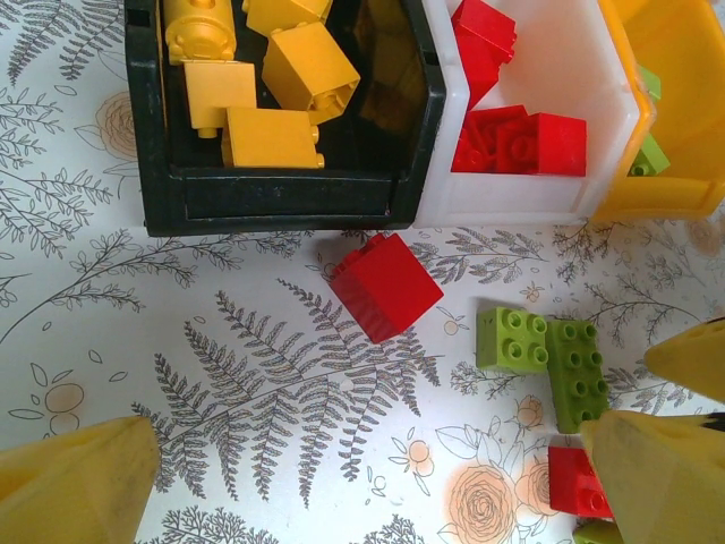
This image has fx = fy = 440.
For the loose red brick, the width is forty-two millimetres.
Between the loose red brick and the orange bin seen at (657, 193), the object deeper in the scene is the orange bin.
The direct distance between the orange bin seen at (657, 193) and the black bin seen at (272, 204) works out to two hundred forty-three millimetres.
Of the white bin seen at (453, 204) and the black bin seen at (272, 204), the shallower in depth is the black bin.
